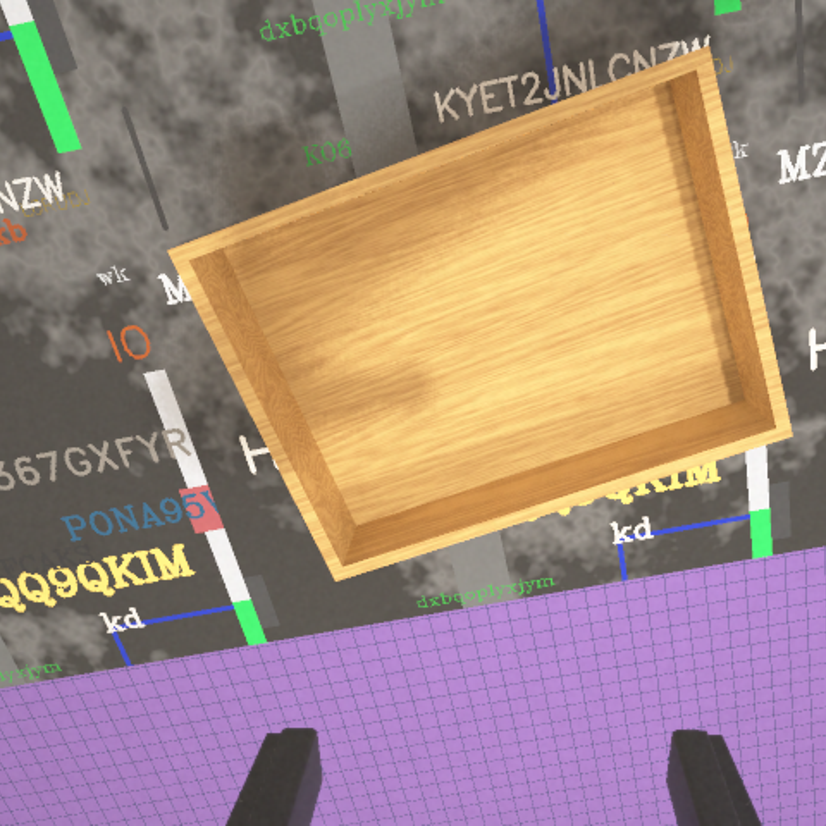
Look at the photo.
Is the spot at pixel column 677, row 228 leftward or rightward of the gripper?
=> right
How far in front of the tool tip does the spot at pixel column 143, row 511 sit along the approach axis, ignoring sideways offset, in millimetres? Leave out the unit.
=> 289
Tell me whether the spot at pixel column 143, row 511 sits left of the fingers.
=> yes
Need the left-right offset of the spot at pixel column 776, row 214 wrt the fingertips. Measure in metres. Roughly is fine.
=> right 0.15
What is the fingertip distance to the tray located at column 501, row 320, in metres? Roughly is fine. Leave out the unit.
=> 0.29
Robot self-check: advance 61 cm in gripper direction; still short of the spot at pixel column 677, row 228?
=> no
